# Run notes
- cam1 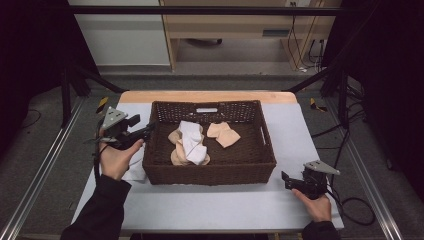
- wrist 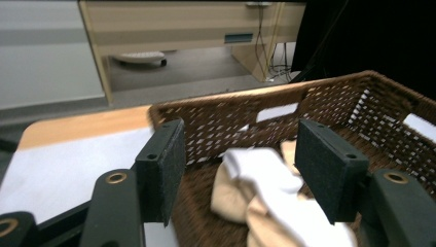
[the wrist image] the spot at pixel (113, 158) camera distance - 34.5 cm
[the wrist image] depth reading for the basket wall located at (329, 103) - 38.4 cm
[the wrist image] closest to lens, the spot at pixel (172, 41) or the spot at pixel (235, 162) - the spot at pixel (235, 162)
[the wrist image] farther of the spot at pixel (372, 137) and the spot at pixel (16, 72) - the spot at pixel (16, 72)
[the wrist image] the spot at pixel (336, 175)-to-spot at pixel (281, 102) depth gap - 25.9 cm
